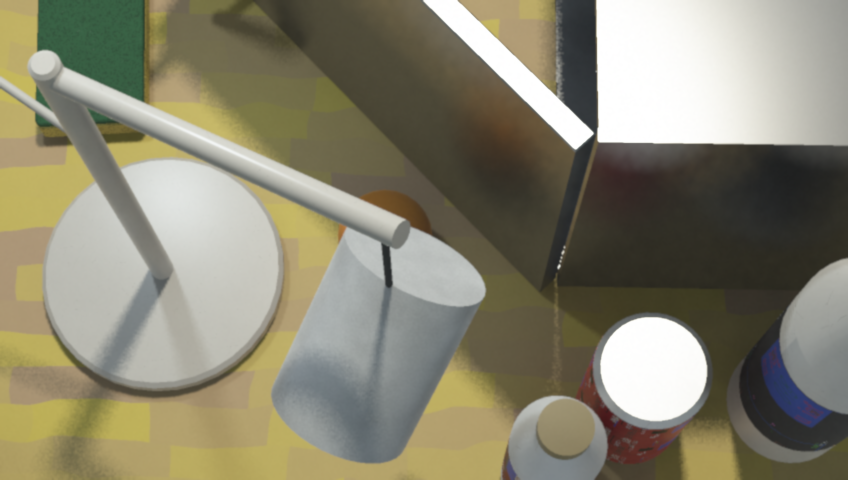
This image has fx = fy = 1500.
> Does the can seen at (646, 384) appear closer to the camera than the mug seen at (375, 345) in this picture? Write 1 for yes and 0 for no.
0
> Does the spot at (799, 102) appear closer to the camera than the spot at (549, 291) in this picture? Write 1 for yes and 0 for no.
1
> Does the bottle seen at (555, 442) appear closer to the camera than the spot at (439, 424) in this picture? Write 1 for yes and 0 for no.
1
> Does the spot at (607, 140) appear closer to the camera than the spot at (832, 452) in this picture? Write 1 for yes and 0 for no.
1
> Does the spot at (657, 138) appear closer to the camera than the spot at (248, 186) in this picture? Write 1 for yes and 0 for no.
1
